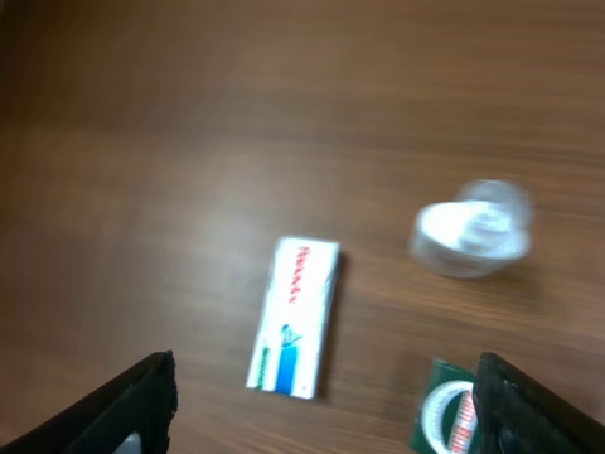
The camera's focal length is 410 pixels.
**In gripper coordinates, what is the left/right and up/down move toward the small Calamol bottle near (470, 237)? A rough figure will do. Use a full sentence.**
To line the gripper up with the small Calamol bottle near (470, 237) in its own frame, it should move 0.08 meters right and 0.04 meters down.

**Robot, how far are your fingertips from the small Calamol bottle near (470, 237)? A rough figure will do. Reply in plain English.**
Straight-line range from the fingertips to the small Calamol bottle near (470, 237): 0.17 meters.

